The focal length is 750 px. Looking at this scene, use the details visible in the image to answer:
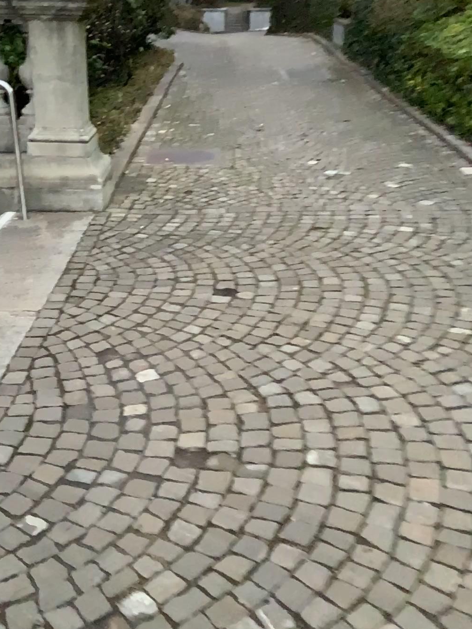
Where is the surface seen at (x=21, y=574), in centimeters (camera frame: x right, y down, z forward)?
(-58, 71, 206)

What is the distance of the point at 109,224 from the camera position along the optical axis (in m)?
4.84

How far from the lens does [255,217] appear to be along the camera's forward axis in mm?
4973

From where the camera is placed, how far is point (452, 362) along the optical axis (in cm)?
320

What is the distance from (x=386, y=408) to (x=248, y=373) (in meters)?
0.58

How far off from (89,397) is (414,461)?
1.23 m

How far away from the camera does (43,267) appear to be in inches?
164

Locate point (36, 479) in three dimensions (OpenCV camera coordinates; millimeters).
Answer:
(-653, 537, 2447)

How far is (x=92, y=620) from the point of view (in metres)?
1.92

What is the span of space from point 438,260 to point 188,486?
8.04 feet

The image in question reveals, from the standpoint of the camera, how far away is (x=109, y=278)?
4051mm

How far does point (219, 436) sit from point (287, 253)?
194 cm

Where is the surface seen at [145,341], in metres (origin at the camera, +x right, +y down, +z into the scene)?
(-0.41, 0.12, 3.38)

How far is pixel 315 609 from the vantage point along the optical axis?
196 cm

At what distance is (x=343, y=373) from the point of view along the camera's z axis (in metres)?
3.11

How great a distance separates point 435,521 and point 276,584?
0.54 meters

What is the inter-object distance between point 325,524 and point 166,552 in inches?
18.6

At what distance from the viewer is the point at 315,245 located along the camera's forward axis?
14.9 ft
